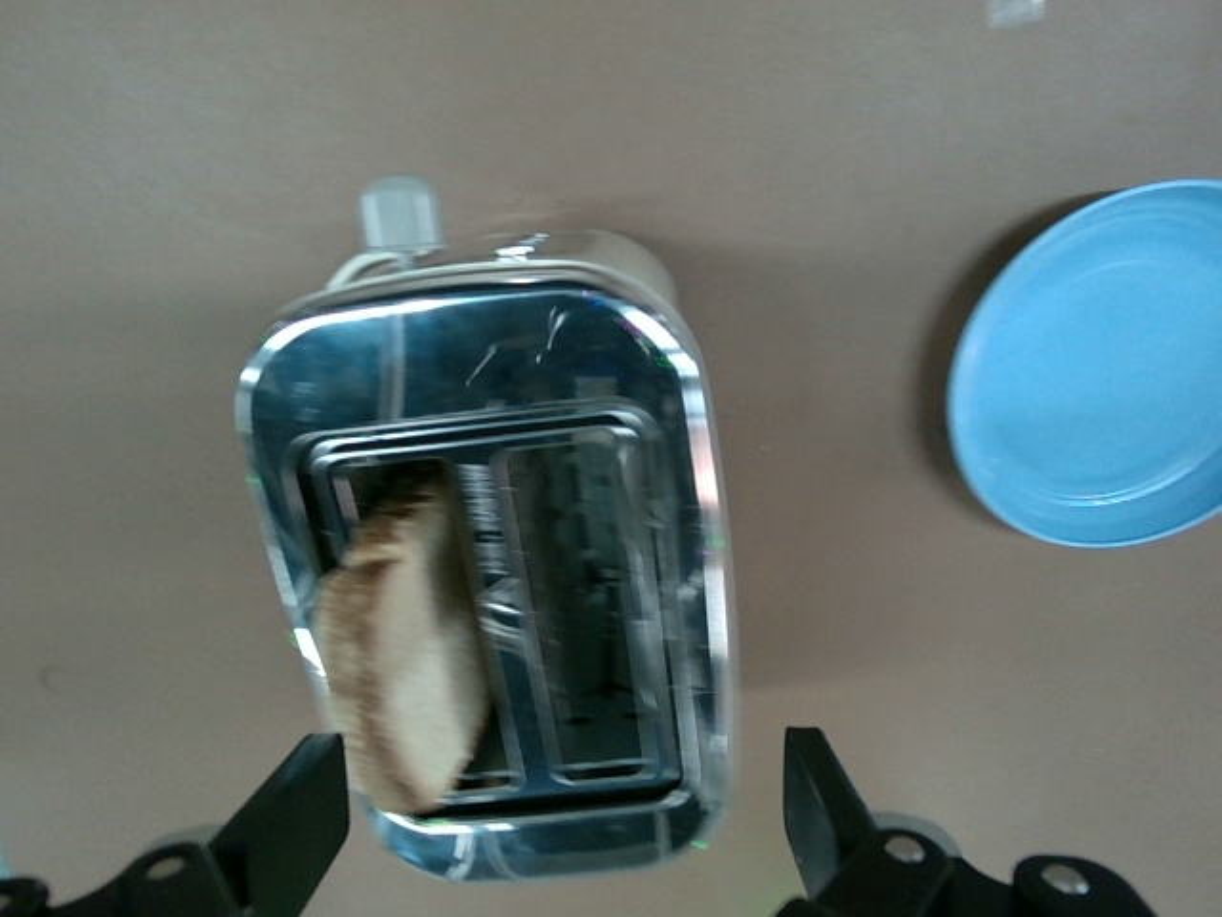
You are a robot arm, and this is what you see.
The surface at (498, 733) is 0.175 meters above the table.
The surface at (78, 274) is 0.000 meters above the table.
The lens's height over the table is 0.402 meters.
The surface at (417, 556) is 0.184 meters above the table.
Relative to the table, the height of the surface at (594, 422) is 0.181 meters.
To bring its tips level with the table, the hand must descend 0.272 meters.
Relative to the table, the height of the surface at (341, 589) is 0.208 meters.
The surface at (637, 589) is 0.176 meters above the table.
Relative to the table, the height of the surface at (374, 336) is 0.180 meters.
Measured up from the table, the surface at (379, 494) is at 0.166 meters.
